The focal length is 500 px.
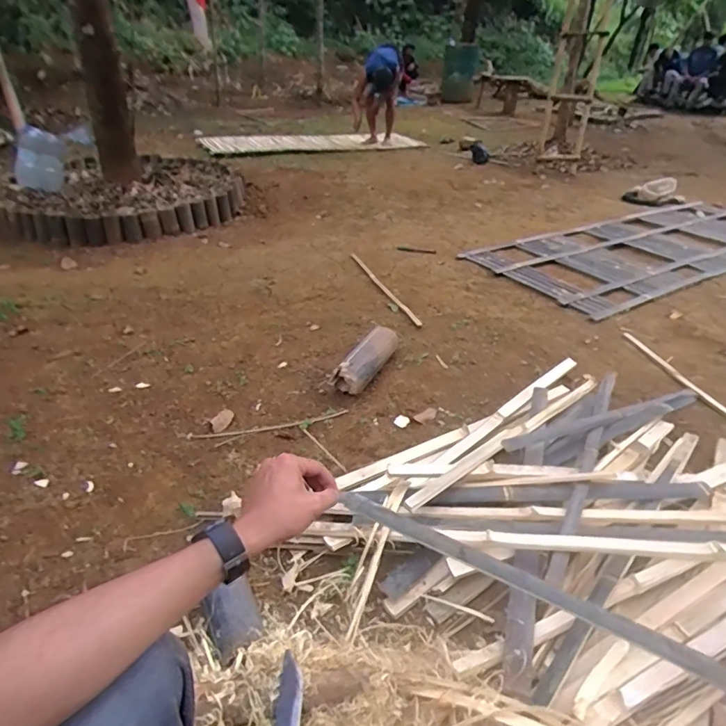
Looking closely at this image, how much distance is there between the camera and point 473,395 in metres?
1.606

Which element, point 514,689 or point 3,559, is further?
point 3,559

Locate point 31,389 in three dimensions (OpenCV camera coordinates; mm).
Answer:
(-1004, 81, 1514)

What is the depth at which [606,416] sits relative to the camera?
1.333 m

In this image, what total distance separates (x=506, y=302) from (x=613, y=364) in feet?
1.833

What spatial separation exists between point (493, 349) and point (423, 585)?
3.459 ft

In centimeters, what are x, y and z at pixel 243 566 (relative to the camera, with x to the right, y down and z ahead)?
(-11.1, 18.9, 46.5)

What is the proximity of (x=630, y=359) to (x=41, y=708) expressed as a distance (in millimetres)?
1906

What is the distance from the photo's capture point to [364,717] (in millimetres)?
734

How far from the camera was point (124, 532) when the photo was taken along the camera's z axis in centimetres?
109.6

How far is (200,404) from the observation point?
59.29 inches

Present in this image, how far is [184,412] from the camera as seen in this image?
1.463 meters

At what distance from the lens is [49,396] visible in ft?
4.943

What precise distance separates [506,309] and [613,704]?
1.557 metres

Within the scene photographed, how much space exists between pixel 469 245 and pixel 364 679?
2.448 metres

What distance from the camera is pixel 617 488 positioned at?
43.67 inches

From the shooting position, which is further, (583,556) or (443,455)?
(443,455)

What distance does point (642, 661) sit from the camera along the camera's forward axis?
83.7 centimetres

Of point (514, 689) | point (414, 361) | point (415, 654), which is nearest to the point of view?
point (514, 689)

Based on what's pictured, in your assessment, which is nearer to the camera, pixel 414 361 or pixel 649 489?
pixel 649 489

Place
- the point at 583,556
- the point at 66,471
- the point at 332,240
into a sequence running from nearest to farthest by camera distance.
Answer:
the point at 583,556, the point at 66,471, the point at 332,240

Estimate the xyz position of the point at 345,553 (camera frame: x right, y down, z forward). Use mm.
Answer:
(-37, 396, 1036)

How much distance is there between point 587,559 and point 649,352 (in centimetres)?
114.1
